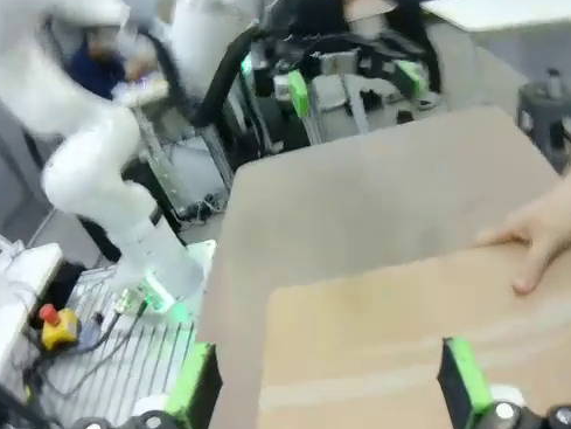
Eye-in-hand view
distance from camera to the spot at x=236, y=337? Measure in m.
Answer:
0.54
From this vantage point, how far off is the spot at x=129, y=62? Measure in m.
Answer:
2.29
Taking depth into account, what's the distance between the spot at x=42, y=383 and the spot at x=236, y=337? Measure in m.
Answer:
0.52
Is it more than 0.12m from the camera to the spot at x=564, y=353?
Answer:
yes
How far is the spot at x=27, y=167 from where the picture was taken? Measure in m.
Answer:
3.10
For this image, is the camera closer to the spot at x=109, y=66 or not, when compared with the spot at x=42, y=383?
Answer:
no
